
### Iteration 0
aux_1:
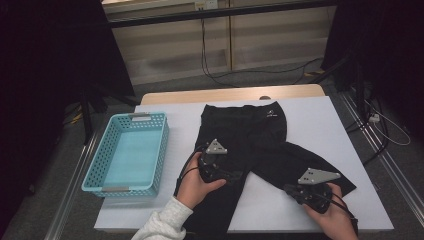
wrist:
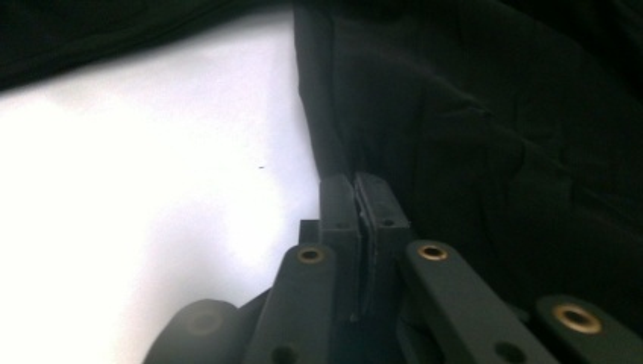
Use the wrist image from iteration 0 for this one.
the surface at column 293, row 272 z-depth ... 6.4 centimetres
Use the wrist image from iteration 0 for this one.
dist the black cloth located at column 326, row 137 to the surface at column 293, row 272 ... 6.6 centimetres

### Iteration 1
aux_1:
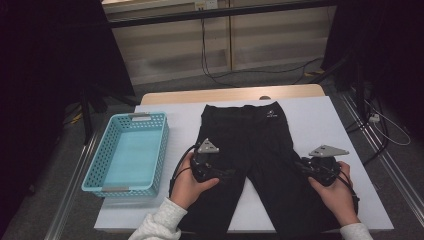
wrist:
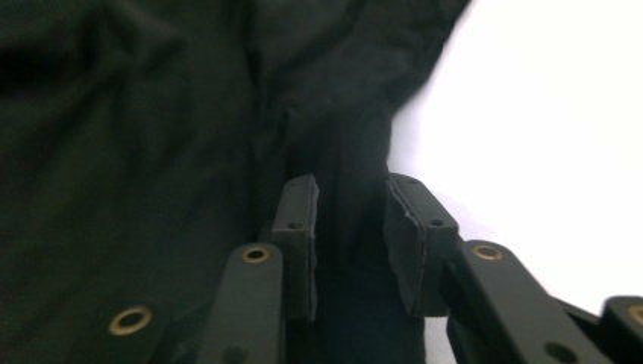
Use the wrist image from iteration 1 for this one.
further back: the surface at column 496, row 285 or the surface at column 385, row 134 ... The surface at column 385, row 134
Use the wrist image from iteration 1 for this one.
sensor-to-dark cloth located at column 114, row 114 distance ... 13.2 centimetres
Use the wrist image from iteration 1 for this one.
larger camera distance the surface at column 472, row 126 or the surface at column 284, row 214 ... The surface at column 472, row 126
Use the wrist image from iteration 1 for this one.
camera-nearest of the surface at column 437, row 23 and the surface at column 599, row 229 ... The surface at column 599, row 229
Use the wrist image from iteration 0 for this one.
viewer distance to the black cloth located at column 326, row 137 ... 12.1 centimetres
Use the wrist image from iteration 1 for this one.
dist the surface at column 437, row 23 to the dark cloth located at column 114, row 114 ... 16.5 centimetres
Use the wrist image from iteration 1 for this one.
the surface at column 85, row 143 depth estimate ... 12.0 centimetres
